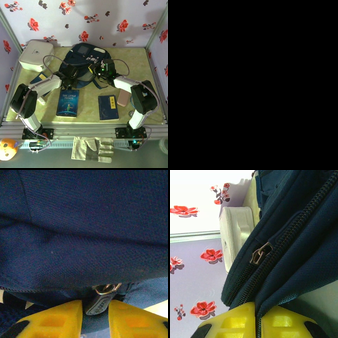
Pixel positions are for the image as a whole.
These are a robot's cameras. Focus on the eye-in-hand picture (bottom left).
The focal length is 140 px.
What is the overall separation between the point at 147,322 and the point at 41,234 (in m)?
0.07

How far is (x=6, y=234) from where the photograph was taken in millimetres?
81

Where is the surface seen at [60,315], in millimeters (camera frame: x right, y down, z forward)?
(-12, 31, 72)

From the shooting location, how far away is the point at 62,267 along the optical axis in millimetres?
70

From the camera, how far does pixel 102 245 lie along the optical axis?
0.06 meters

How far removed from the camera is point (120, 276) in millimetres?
66

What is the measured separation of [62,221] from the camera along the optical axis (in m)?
0.07

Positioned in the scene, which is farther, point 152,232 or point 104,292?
point 104,292

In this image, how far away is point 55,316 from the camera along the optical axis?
73 mm

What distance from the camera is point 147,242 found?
6.0 centimetres

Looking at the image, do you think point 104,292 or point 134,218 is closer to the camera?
point 134,218

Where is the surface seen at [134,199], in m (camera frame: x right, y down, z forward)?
(0.020, -0.022, 0.056)

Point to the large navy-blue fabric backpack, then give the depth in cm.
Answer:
(97, 231), 6.4 cm

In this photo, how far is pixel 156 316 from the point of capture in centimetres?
6.6

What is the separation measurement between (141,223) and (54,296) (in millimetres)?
71

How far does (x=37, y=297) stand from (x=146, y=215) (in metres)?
0.08
